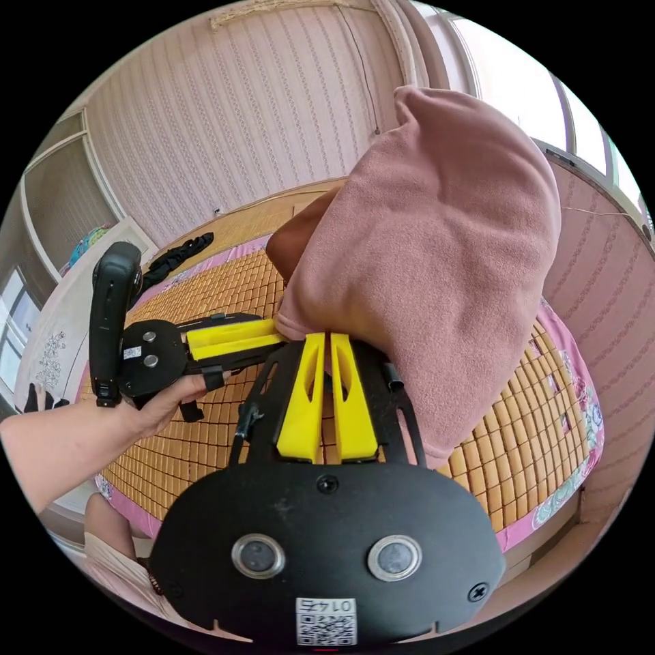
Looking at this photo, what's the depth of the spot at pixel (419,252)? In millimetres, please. Around 109 millimetres
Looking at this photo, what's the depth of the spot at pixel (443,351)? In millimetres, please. Around 98 millimetres
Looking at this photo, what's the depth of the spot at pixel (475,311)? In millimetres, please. Around 93 millimetres
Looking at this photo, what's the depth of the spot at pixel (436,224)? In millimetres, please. Around 107 millimetres
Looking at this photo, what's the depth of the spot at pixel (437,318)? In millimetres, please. Around 100 millimetres
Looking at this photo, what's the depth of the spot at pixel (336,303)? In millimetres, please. Around 136 millimetres
